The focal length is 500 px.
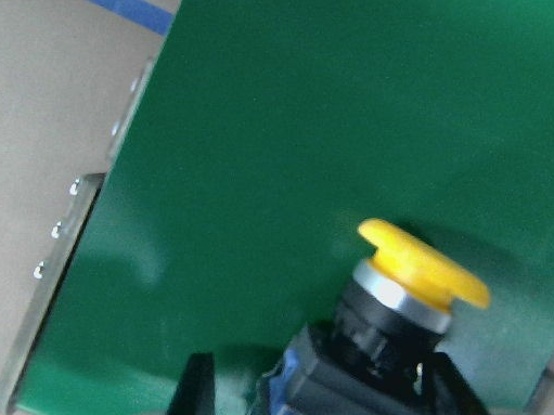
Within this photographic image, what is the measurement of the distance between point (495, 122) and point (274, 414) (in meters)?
0.107

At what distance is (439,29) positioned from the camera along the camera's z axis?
0.482ft

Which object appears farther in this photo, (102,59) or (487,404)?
(102,59)

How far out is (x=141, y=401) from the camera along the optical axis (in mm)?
156

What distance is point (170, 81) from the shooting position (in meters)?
0.145

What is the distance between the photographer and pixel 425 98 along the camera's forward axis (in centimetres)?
14.9

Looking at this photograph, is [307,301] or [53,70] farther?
[53,70]

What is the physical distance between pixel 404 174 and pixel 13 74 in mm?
169

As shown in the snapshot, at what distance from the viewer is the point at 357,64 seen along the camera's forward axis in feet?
0.483

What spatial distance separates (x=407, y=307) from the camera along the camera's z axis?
0.138 meters

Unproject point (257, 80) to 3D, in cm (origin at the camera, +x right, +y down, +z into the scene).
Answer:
(-0.6, -3.7, 14.6)

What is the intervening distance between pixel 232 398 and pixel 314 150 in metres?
0.081

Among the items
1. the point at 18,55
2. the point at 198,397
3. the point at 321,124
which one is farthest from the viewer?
the point at 18,55

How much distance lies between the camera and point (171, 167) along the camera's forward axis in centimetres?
14.8

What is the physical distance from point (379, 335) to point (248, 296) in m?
0.041

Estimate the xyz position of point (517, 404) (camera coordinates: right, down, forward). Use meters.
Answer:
(0.077, 0.063, 0.160)

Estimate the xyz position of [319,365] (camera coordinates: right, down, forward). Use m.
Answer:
(0.011, 0.042, 0.134)

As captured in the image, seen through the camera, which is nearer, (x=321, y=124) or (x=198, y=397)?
(x=198, y=397)

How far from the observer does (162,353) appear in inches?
6.10

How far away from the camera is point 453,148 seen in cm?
15.1

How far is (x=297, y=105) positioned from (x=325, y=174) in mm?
22

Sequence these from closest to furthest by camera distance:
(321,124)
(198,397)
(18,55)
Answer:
(198,397)
(321,124)
(18,55)

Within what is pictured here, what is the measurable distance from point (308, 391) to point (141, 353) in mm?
54
